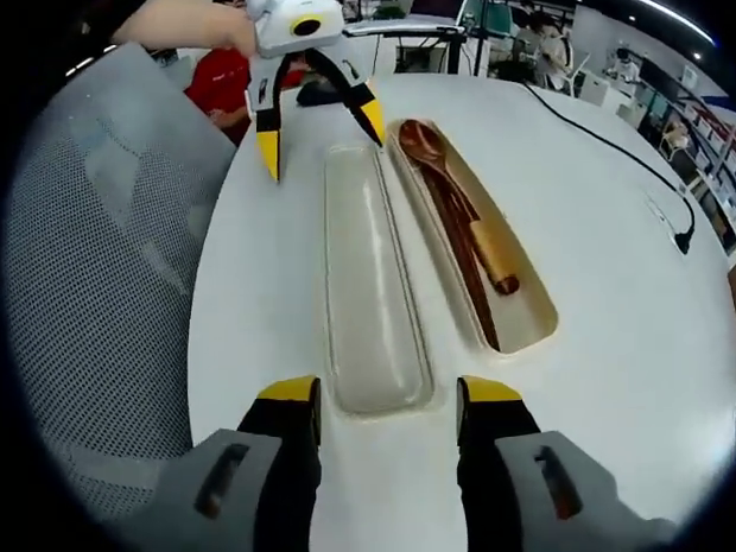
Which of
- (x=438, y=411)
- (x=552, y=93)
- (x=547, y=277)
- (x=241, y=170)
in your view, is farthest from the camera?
(x=552, y=93)

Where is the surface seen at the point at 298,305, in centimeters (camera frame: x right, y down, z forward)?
(-4.5, 1.9, 15.7)

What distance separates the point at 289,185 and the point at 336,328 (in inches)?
5.86

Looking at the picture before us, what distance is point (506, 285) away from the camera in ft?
0.458

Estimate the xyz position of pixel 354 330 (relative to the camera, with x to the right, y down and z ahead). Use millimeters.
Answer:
(-8, 32, 145)

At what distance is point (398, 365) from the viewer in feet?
0.435

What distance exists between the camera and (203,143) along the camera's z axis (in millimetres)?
233

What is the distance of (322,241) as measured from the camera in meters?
0.181

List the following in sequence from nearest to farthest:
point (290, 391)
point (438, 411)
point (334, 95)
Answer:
point (290, 391) < point (438, 411) < point (334, 95)

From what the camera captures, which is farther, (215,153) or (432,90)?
(432,90)

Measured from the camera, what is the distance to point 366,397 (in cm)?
12.4

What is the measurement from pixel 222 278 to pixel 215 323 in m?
0.037

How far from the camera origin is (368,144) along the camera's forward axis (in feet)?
0.802

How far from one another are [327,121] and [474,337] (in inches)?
12.26

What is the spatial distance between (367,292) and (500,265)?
8.7 cm

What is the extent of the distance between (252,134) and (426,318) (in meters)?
0.350

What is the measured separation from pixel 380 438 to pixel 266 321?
0.328 ft

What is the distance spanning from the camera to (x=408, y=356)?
0.440 feet

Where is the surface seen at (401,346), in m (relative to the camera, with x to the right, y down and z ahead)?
(0.019, 0.040, 0.138)

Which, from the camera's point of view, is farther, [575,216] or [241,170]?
[241,170]

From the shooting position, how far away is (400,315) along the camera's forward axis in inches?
5.80

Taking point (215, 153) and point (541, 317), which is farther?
point (215, 153)

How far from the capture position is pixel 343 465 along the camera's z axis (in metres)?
0.106
